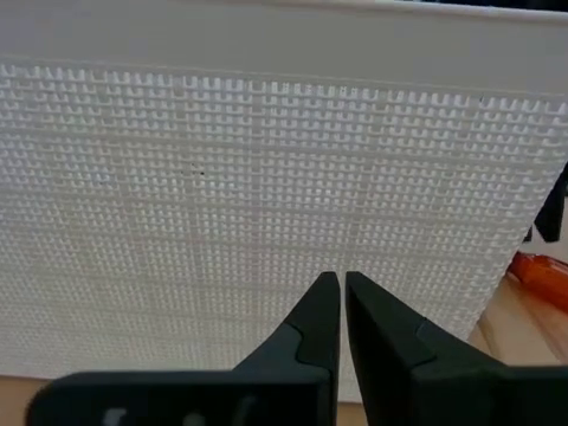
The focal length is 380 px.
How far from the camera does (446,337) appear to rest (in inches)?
2.54

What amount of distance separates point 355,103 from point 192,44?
0.196 ft

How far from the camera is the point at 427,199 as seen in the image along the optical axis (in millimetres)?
159

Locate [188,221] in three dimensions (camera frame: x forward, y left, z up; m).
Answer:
(0.172, 0.042, -0.004)

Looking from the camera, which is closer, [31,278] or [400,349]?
[400,349]

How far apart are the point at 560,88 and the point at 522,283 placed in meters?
0.27

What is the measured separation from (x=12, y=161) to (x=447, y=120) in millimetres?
172

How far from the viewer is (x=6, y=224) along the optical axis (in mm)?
176

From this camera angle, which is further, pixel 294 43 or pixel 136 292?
pixel 136 292

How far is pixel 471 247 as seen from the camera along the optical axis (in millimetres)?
172

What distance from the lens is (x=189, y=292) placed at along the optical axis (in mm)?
196

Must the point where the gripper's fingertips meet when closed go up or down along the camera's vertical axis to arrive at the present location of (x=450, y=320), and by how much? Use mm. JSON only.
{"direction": "down", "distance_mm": 37}

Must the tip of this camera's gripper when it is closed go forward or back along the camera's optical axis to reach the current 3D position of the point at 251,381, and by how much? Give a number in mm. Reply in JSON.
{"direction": "back", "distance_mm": 74}

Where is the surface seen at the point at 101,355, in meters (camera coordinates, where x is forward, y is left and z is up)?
(0.232, 0.109, -0.085)

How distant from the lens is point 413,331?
0.223 ft

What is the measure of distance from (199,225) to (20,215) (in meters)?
0.08

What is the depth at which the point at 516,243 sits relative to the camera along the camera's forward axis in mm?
168

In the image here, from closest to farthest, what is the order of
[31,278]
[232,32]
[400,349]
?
[400,349], [232,32], [31,278]

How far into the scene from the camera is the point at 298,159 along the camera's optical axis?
0.499 ft

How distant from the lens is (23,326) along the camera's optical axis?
21.7cm

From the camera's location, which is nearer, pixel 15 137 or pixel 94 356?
pixel 15 137

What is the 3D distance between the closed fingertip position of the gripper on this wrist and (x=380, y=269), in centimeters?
8.0

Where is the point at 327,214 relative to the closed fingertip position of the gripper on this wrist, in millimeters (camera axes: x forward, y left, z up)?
(57, -3, 20)

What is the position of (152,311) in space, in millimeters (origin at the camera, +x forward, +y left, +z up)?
(206, 70, -52)

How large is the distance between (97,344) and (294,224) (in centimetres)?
14.5

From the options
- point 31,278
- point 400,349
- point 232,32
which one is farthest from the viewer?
point 31,278

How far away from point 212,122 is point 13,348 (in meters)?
0.20
